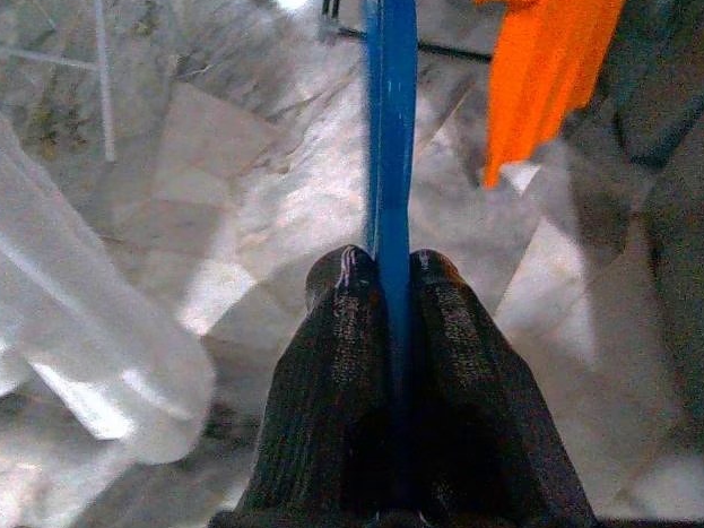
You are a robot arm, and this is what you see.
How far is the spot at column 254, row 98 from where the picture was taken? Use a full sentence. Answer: The z-distance from the camera to the spot at column 254, row 98 is 1.062 m.
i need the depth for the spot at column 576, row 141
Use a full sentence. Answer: The z-distance from the camera to the spot at column 576, row 141 is 1.042 m.
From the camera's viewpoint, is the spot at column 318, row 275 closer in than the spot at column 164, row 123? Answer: Yes.
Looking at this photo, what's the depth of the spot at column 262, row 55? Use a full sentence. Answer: From where the picture was taken, the spot at column 262, row 55 is about 1.154 m away.
